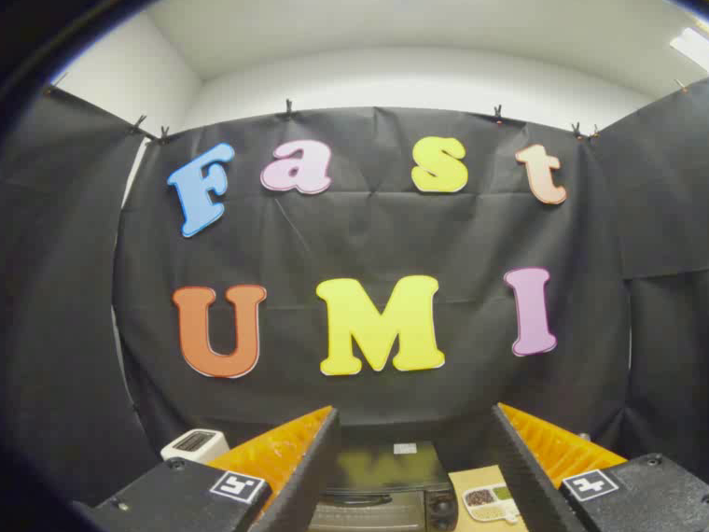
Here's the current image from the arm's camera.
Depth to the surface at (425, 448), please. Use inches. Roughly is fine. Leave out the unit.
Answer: 21
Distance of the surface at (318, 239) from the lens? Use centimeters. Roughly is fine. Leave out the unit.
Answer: 87
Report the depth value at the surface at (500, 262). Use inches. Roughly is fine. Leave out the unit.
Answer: 33
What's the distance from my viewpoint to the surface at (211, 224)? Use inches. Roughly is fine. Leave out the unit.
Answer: 35
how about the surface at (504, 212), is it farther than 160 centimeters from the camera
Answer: No.
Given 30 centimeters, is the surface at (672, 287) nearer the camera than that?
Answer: No.
